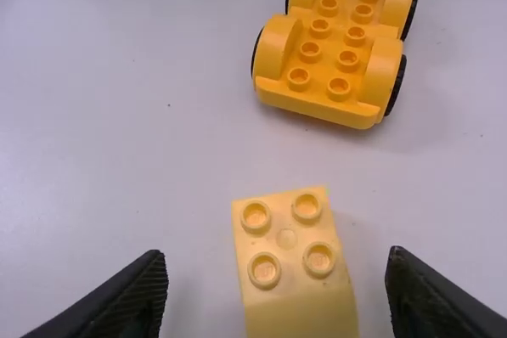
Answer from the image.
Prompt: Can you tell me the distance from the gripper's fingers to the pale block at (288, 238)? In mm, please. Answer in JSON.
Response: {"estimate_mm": 9}

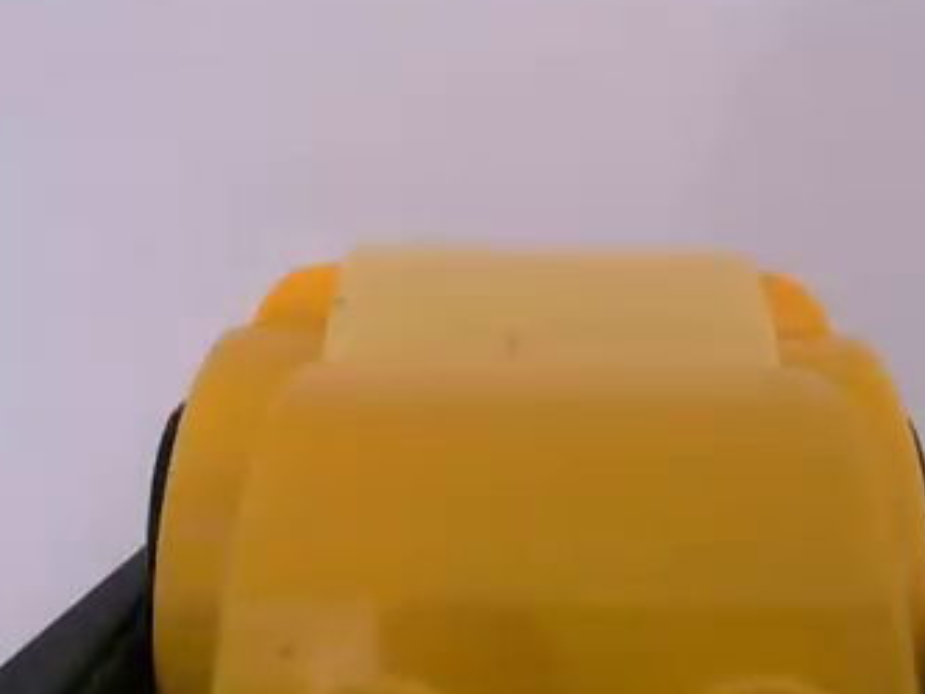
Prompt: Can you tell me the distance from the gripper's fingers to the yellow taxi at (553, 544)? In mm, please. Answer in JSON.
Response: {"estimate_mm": 32}

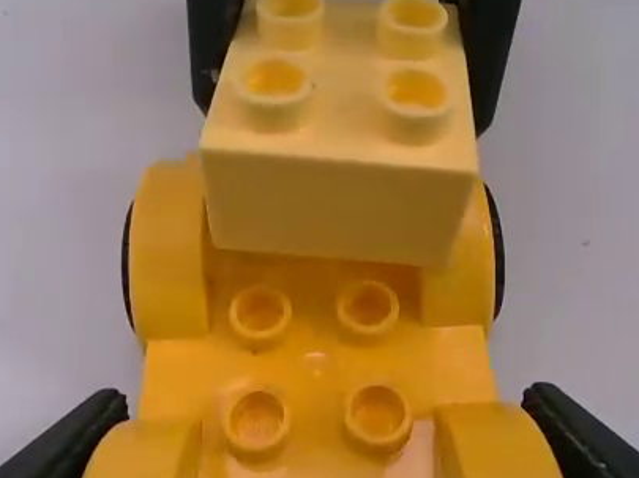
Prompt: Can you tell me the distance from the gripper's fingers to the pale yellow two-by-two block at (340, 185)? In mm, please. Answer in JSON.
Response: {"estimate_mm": 41}

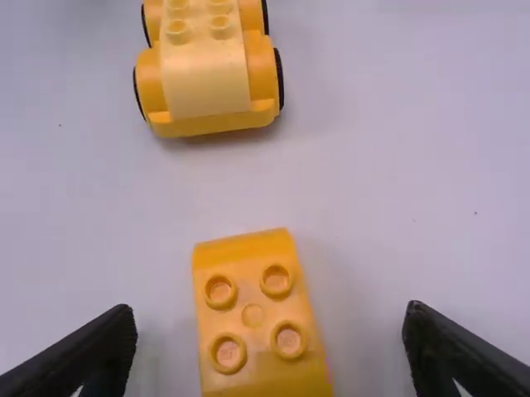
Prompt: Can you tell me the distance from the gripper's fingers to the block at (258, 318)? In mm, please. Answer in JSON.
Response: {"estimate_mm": 11}

